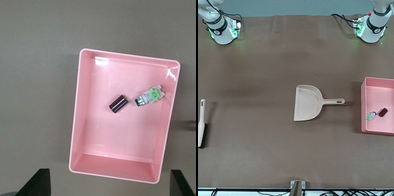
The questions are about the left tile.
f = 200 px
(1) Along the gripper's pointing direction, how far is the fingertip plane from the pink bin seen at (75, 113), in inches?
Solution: 13.7 inches.
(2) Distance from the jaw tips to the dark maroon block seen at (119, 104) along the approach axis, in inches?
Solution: 16.5 inches.
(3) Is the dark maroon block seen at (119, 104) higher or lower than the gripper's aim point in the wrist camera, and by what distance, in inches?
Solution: Up: 1.1 inches.
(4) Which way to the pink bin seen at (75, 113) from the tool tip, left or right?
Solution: Left.
